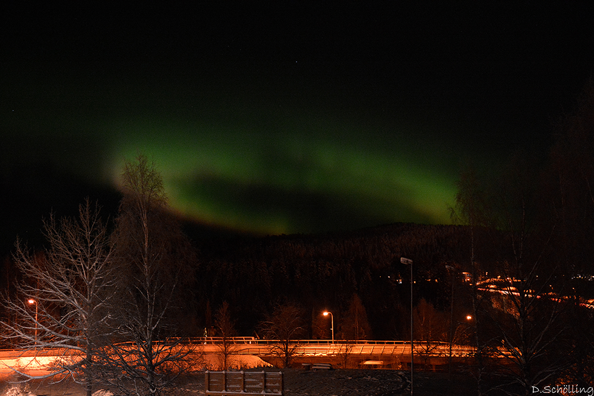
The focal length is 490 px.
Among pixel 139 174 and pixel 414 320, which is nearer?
pixel 139 174

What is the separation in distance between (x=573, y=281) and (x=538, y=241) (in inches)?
79.7

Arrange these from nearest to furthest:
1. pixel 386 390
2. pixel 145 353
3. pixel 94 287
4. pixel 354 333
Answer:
pixel 145 353
pixel 94 287
pixel 386 390
pixel 354 333

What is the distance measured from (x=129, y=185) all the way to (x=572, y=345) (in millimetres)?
17802

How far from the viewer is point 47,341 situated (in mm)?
20172

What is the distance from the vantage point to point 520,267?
60.9 feet

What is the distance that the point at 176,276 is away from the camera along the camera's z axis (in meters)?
17.6

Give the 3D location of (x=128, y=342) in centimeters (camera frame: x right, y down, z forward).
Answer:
(-668, 572, 1934)

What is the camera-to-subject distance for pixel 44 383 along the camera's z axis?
95.3ft

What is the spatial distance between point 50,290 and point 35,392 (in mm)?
9743

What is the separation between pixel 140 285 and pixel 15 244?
6.26 metres

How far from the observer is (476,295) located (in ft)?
74.1

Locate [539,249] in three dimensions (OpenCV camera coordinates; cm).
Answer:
(972, 205, 1953)

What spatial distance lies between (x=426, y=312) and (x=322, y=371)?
1770 inches

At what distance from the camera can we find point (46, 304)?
52031mm

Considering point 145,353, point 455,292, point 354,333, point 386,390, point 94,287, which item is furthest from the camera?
point 354,333

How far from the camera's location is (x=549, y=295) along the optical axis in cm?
1892

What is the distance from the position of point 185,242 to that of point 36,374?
2049cm

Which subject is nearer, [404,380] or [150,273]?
[150,273]

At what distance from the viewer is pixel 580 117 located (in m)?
19.3

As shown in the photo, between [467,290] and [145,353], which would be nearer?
[145,353]

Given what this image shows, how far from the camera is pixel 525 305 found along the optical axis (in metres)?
18.5

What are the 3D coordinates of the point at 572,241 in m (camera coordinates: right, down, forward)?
(10.53, 1.68, 18.62)
